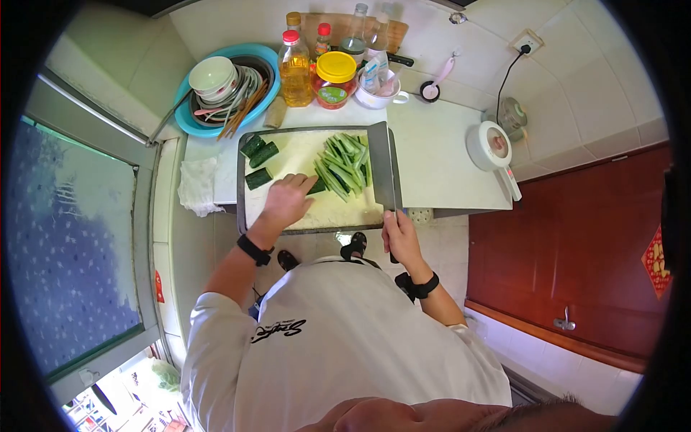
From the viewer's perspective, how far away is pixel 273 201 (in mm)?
434

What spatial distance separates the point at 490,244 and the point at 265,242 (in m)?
1.574

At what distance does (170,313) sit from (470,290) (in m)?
1.769

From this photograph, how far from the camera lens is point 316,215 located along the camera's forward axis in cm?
54.7

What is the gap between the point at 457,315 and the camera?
410 mm

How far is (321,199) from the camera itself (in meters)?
0.542

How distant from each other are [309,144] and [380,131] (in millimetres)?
214

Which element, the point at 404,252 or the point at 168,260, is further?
the point at 168,260

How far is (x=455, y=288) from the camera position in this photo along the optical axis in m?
1.495

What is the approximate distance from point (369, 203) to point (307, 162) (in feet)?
0.629

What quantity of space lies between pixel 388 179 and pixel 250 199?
34.2 cm

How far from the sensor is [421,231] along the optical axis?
1473 millimetres

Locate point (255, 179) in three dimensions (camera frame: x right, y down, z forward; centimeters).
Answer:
(-20.8, -9.7, 49.9)

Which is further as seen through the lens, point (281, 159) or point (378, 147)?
point (281, 159)

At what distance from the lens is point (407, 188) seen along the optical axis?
756 millimetres

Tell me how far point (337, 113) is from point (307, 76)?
143mm

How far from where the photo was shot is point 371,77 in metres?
0.460

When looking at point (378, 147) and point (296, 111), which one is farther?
point (296, 111)

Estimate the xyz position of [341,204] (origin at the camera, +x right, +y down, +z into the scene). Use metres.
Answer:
(-0.002, -0.039, 0.551)

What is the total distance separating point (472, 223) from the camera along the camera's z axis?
1.538 metres

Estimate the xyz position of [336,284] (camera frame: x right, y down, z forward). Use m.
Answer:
(-0.010, 0.113, 0.374)
